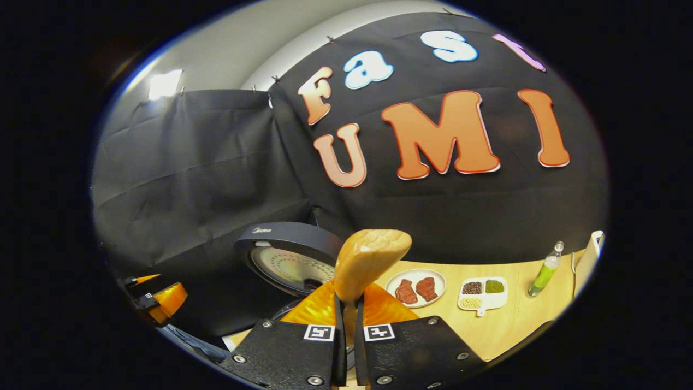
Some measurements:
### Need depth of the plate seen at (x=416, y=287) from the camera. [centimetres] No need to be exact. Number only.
48

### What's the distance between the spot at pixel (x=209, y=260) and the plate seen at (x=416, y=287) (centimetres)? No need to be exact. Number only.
87

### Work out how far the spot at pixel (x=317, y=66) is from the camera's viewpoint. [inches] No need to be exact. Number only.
28

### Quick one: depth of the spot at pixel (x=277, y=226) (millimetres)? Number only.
211

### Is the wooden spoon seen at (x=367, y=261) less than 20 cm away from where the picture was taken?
Yes.

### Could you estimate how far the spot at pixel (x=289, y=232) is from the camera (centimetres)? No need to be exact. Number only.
20

